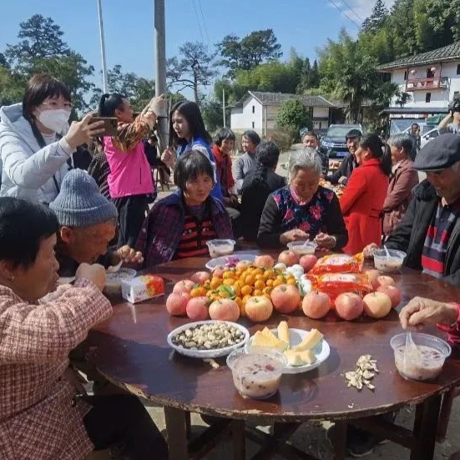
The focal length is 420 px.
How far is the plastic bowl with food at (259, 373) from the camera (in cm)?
139.6
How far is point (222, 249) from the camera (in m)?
2.889
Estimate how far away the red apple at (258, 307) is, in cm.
190.2
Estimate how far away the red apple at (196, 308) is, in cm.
192.5
